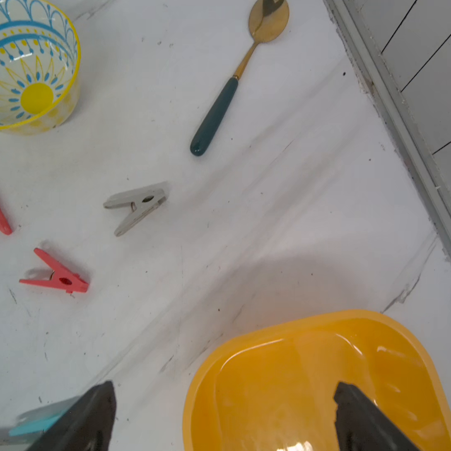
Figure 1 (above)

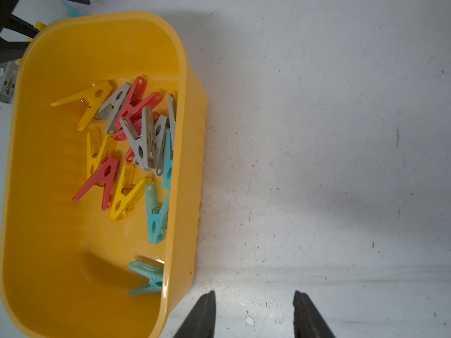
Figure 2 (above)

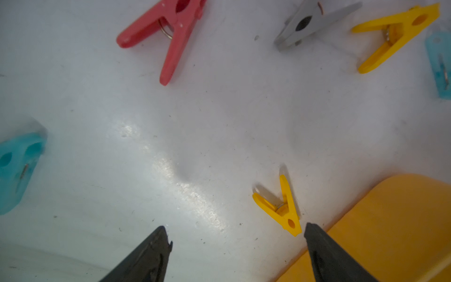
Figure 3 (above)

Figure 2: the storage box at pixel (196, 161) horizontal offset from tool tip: 0.05 meters left.
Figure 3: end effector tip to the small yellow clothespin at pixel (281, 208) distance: 0.06 meters.
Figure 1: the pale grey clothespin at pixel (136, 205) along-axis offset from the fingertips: 0.17 meters.
